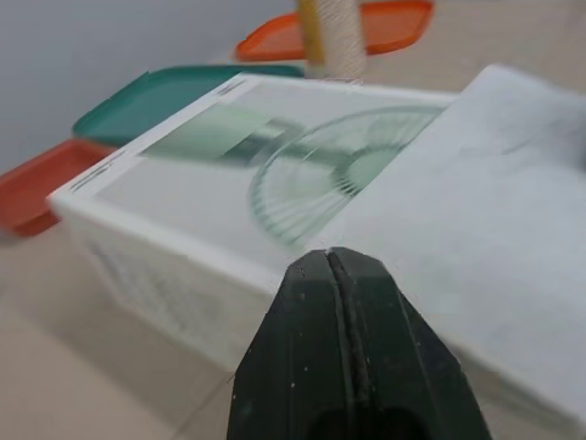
estimated depth of the spot at pixel column 193, row 151: 24 centimeters
depth to the spot at pixel column 107, row 160: 26 centimeters
the spot at pixel column 345, row 276 compared to the spot at pixel column 490, row 212, nearer: the spot at pixel column 345, row 276
Distance (the spot at pixel column 490, row 212, the spot at pixel column 206, row 378): 16 centimeters
camera range to the spot at pixel column 206, row 378: 24 centimeters
distance from camera to the spot at pixel column 112, row 211: 22 centimeters
